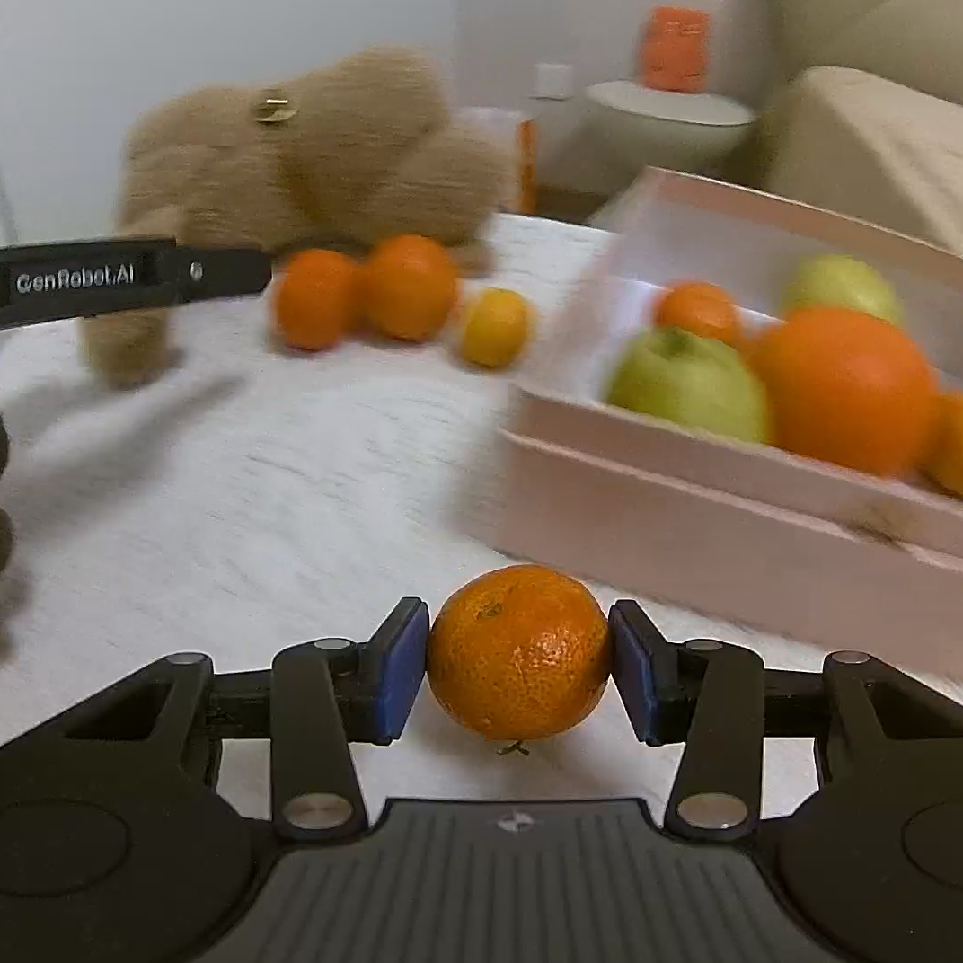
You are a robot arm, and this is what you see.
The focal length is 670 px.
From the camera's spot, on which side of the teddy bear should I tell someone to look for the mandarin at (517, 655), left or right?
right
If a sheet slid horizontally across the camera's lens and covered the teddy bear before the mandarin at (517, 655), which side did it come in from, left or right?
left
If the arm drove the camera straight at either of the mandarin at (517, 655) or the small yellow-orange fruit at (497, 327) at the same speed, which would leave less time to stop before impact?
the mandarin
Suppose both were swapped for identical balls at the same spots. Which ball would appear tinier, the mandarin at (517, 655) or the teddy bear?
the teddy bear
